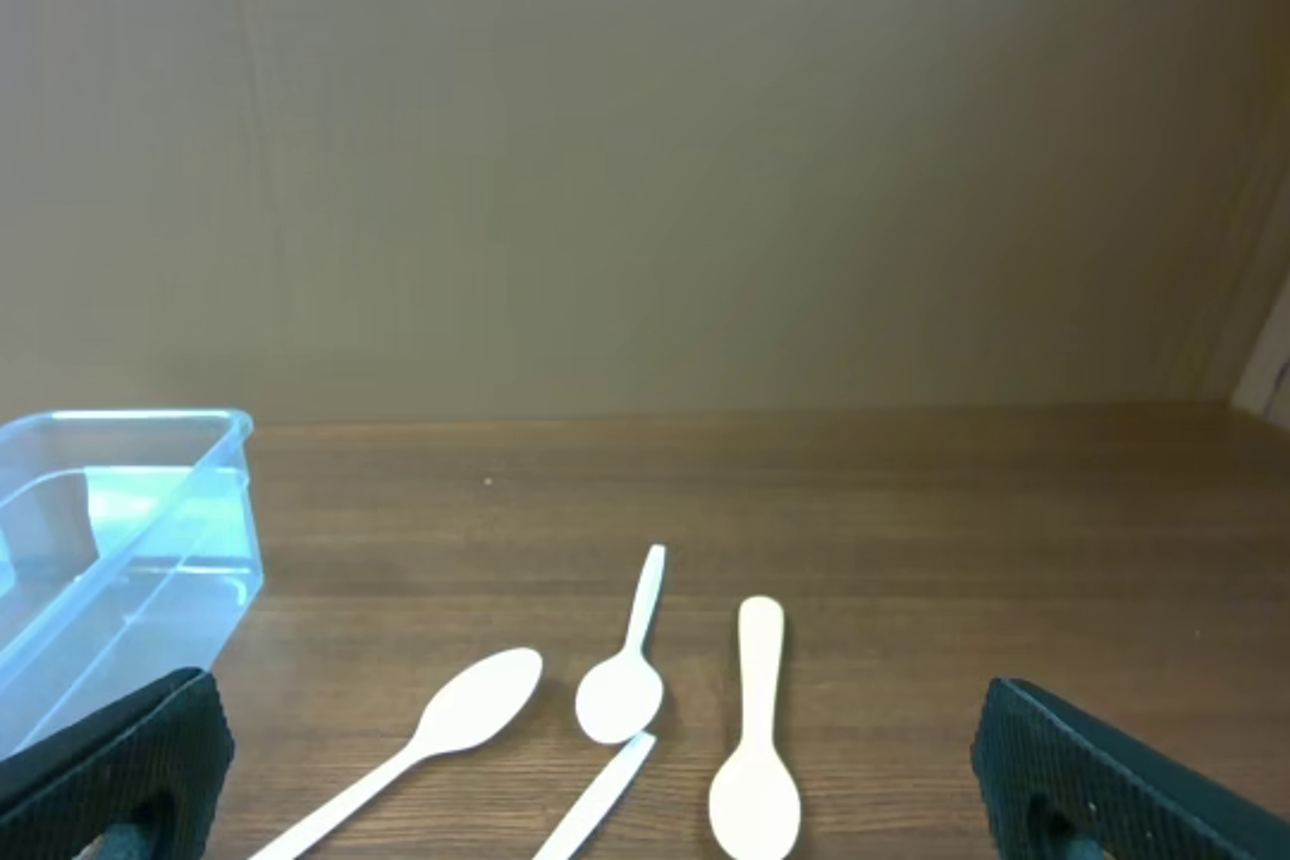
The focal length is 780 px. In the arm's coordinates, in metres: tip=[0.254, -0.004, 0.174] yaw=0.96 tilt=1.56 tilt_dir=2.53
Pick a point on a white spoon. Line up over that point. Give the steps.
White spoon: pixel (471, 708)
Going straight down, the gripper lands: below the picture
Gap right in the picture ~ -0.060 m
Gap up in the picture ~ 0.186 m
Picture right, in the arm's axes = (cos(yaw), sin(yaw)) = (cos(0.96), sin(0.96)) = (0.574, 0.819)
Picture up, in the arm's axes = (-sin(yaw), cos(yaw)) = (-0.819, 0.574)
Move = gap right * picture right + gap up * picture up = -0.060 * (0.574, 0.819) + 0.186 * (-0.819, 0.574) = (-0.187, 0.058) m
Target = tip + move = (0.254, -0.004) + (-0.187, 0.058) = (0.067, 0.054) m
Length of the move = sqrt((-0.187)**2 + 0.058**2) = 0.196 m
Already lined up (within 0.02 m)? 0.196 >= 0.02, so no
